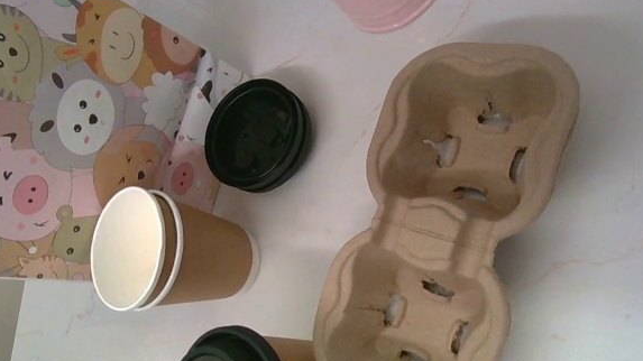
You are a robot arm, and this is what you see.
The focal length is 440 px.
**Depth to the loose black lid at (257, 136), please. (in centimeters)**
I'd estimate 36.5 cm.

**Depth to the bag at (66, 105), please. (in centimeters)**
I'd estimate 28.8 cm.

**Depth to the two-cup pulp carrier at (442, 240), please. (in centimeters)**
I'd estimate 23.2 cm.

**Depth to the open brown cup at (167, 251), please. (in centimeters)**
I'd estimate 28.7 cm.

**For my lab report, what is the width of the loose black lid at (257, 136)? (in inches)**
Probably around 3.5 in.

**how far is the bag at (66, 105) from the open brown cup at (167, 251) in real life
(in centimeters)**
11.7 cm or so.

